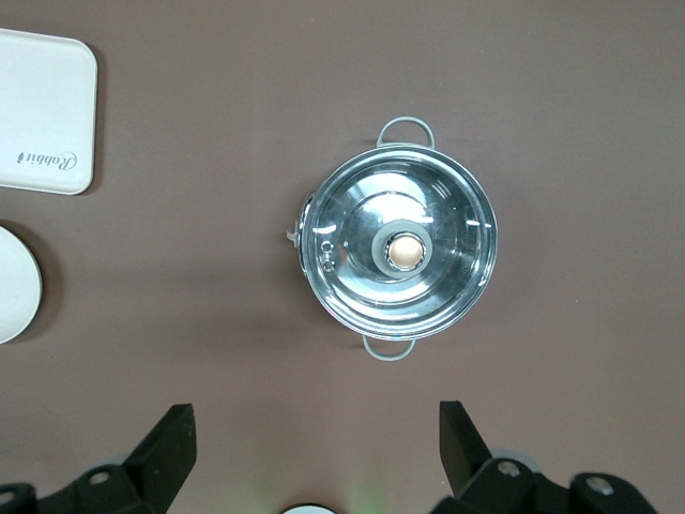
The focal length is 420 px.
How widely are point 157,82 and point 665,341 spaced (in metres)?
0.883

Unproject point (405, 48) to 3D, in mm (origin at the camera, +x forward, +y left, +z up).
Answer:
(596, -87, 304)

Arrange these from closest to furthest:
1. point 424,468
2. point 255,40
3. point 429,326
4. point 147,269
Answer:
point 429,326, point 255,40, point 147,269, point 424,468

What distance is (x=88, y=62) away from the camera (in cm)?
58.9

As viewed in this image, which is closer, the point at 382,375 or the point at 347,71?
the point at 347,71

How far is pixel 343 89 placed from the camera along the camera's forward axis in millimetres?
603

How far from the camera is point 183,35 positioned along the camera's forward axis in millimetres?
591

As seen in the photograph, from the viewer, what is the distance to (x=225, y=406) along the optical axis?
674 mm

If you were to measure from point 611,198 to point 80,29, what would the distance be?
0.823 metres

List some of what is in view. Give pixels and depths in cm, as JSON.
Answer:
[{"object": "steel pot", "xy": [398, 253], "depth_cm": 45.7}]

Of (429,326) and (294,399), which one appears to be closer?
(429,326)

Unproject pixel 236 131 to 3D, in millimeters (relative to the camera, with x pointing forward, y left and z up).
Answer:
(611, 161, 189)

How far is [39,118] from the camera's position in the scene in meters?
0.600

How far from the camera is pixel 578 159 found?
62.0 centimetres

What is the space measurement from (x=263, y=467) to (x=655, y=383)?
0.662 meters

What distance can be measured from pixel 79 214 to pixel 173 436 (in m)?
0.620

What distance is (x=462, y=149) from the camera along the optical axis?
2.024ft

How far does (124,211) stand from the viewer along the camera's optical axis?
2.055ft
